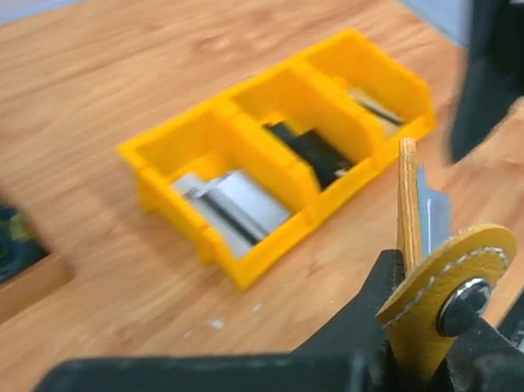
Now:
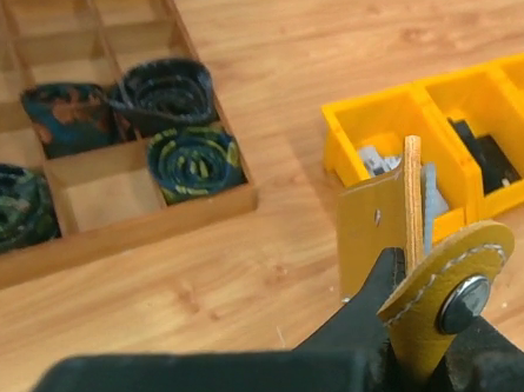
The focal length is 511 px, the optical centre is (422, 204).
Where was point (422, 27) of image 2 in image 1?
[213, 35]
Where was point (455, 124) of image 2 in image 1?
[273, 128]
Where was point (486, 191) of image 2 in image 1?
[323, 187]
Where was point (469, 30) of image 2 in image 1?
[264, 27]
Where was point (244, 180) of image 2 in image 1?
[44, 252]
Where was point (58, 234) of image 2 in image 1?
out of view
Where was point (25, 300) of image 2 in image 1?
out of view
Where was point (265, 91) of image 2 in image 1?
[46, 144]
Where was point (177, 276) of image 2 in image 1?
out of view
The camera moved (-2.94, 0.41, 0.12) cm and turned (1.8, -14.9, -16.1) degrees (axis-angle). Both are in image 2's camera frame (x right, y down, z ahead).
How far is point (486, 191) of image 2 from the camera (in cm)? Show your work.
In image 1: (323, 187)
Lens distortion: small
With the camera's turn undone = (323, 187) rotated by (-1.8, 14.9, 16.1) degrees = (462, 195)
Shift in x = 462 − 486 = -24 px
Pixels from centre = 462 − 422 = 40 px
Depth = (focal length × move right − pixels from centre × move ahead) / shift = (511 × (-2.94) − 40 × 0.12) / (-24) = (-1502.34 − 4.8) / (-24) = -1507.14 / (-24) = 62.8 cm
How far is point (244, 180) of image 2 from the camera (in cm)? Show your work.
In image 1: (44, 252)
Lens distortion: too large to triangulate
Depth by eye ≈ 52.3 cm
